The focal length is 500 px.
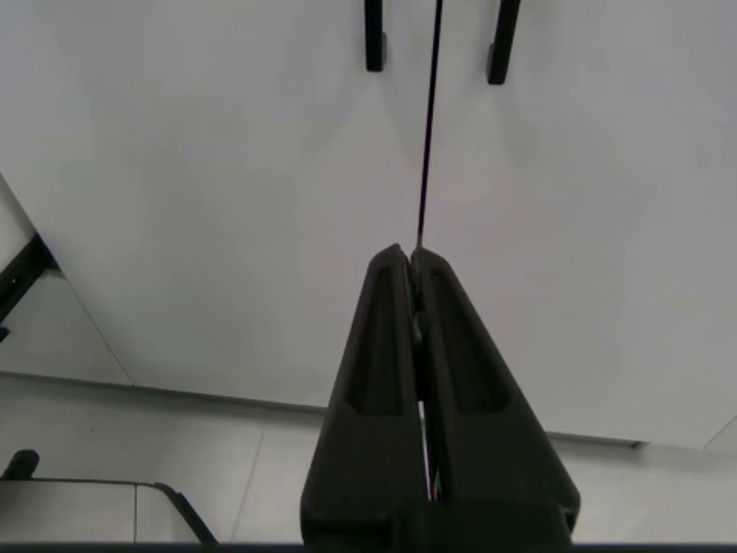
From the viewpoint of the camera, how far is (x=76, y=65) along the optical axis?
1.191 ft

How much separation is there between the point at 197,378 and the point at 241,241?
31.4cm

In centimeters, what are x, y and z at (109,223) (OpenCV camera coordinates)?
(-25.1, -5.1, 48.7)

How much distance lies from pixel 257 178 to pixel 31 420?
0.62 metres

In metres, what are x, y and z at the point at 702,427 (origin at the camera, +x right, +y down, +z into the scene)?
(0.441, 0.200, 0.646)

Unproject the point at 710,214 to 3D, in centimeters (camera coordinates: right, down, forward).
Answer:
(27.3, -5.0, 39.1)

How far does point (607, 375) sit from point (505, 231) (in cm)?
27.0

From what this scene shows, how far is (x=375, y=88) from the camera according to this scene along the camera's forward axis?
34.5 cm

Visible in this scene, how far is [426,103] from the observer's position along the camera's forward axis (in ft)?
1.15

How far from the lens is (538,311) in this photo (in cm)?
50.5

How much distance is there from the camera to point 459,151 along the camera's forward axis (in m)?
0.38

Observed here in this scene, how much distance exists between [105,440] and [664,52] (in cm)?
81.8

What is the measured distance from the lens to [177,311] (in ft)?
1.92

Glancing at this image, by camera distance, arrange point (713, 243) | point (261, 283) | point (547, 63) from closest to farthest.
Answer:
point (547, 63) < point (713, 243) < point (261, 283)

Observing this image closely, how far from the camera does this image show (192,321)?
0.60 m

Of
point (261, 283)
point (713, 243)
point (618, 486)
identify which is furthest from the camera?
point (618, 486)

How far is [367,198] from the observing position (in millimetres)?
423

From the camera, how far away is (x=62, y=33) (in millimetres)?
346

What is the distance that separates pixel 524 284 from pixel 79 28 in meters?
0.41

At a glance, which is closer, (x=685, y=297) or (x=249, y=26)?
(x=249, y=26)

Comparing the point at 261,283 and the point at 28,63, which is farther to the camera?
the point at 261,283

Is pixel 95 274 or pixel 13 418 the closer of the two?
pixel 95 274

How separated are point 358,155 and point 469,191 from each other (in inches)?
3.67
